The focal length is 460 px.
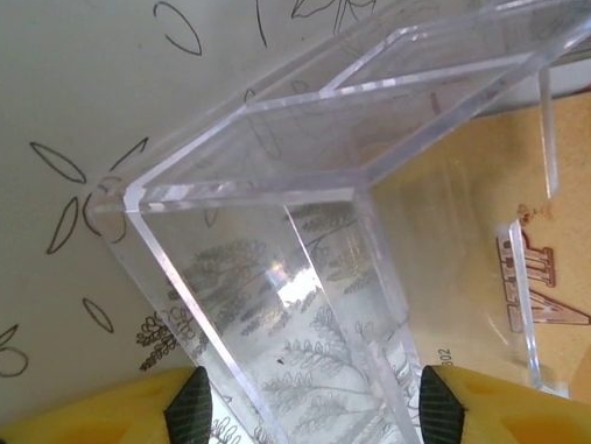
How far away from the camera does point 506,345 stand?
9.8 centimetres

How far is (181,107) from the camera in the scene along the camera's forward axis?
83mm

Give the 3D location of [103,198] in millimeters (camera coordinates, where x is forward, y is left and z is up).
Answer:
(77, 32, 4)

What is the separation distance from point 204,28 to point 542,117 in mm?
60

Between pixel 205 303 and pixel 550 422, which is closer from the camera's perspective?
pixel 550 422

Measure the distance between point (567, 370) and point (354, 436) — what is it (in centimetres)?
6.5

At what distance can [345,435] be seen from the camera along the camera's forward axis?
0.436 ft

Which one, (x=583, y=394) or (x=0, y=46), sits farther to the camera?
(x=583, y=394)

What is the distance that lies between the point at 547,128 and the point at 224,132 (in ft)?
0.183

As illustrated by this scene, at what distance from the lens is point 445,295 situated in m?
0.094

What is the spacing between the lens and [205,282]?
9.3cm

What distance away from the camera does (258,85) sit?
0.092m

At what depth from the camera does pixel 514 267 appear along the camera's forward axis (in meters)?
0.086

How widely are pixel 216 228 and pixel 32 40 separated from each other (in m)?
0.044

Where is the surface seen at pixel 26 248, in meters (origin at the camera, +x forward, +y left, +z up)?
(0.071, 0.042, -0.004)

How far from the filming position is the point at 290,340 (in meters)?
0.111

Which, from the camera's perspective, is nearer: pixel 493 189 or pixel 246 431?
pixel 493 189

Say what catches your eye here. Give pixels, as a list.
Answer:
- small clear plastic tray (244, 191)
